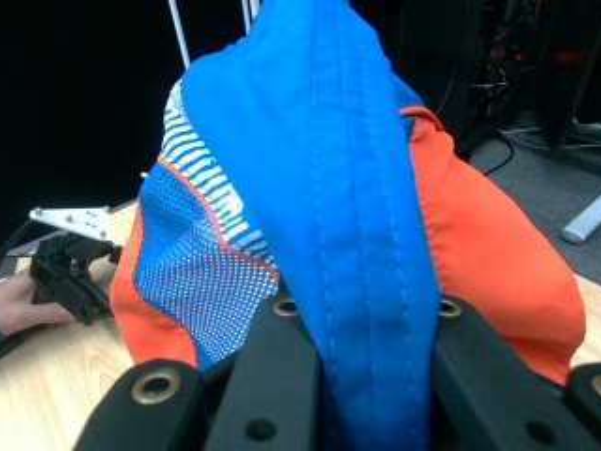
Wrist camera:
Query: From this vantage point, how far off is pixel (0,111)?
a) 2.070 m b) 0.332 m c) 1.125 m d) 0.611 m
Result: c)
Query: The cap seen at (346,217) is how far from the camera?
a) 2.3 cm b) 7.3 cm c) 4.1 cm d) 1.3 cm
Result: b)
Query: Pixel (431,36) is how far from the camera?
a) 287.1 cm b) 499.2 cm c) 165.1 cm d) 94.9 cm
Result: c)
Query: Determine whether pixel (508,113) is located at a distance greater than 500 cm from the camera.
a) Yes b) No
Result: b)
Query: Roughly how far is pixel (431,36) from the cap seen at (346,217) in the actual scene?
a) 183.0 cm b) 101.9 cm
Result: a)
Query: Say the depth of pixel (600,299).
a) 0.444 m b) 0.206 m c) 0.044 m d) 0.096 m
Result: a)
